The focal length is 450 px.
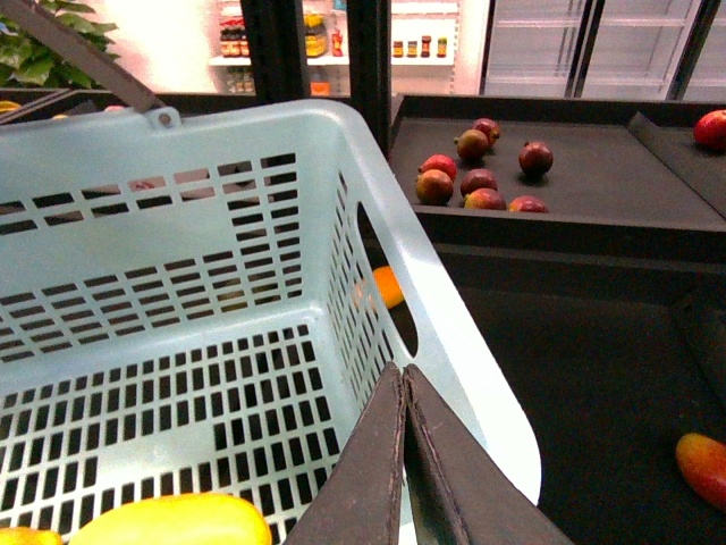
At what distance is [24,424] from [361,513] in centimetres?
40.6

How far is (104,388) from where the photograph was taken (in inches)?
14.54

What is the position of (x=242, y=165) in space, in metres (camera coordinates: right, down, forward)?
(-0.091, -0.085, 0.339)

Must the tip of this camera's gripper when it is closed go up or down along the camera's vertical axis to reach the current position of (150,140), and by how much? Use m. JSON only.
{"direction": "up", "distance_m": 0.111}

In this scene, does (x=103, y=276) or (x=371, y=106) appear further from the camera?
(x=371, y=106)

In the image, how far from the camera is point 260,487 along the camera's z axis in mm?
327

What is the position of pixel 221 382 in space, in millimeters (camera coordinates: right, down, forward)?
(-118, 87, 376)

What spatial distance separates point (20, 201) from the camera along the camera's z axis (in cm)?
28.6

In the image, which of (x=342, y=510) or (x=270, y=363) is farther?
(x=270, y=363)

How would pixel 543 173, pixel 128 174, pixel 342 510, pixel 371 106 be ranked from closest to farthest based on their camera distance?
pixel 342 510 < pixel 128 174 < pixel 371 106 < pixel 543 173

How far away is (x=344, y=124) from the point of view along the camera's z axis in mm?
296

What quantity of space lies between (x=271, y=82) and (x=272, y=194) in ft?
1.47

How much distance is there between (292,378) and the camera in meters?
0.38

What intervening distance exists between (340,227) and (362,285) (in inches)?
2.18

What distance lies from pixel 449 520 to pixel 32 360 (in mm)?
417

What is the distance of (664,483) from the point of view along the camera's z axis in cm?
49.1

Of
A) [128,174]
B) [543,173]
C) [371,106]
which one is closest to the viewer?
[128,174]

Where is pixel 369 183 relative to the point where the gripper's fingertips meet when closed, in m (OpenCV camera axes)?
(-0.005, -0.077, 0.158)

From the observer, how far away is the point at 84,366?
1.246 feet

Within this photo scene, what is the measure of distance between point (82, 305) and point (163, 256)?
7.6 centimetres

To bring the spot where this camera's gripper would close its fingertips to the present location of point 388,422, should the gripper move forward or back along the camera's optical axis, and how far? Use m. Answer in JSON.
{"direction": "back", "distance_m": 0.022}

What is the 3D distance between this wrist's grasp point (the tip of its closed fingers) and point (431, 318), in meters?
0.10

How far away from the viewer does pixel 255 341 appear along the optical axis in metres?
0.41

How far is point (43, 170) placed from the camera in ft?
0.91

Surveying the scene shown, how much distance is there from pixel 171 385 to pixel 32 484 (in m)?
0.11

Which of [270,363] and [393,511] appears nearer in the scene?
[393,511]

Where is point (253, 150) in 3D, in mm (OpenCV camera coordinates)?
(-76, -88, 310)
